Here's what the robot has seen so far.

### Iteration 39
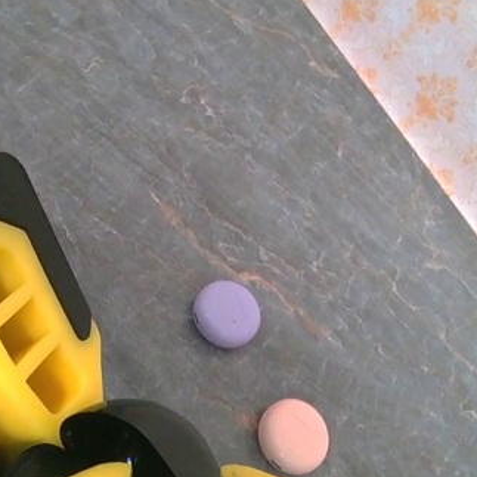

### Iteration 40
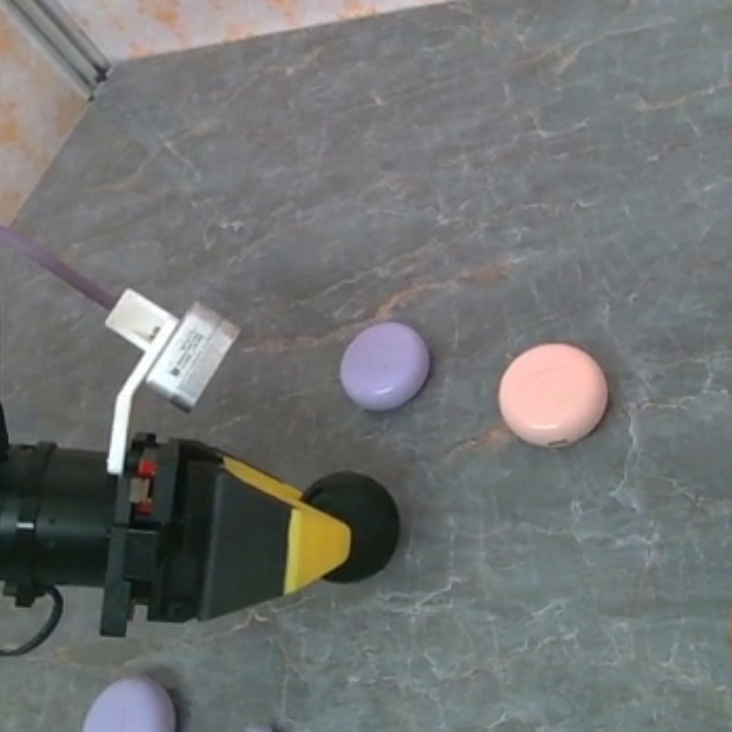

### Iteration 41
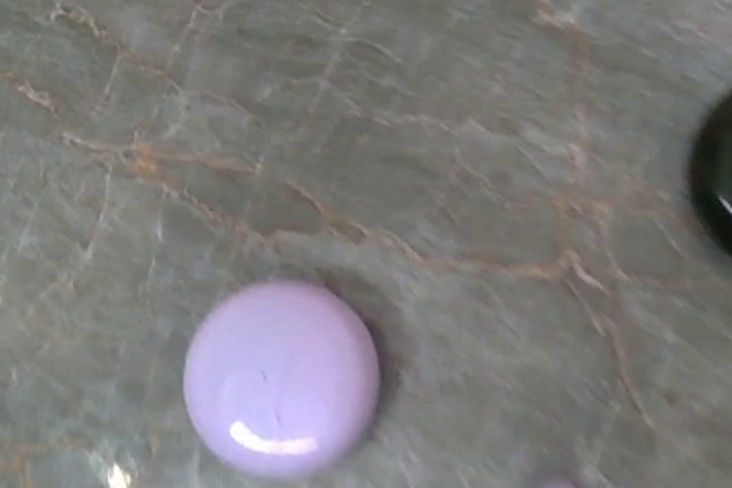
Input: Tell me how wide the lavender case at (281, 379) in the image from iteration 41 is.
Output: 0.049 meters.
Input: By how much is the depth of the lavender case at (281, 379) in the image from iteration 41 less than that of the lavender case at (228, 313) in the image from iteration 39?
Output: 0.210 meters.
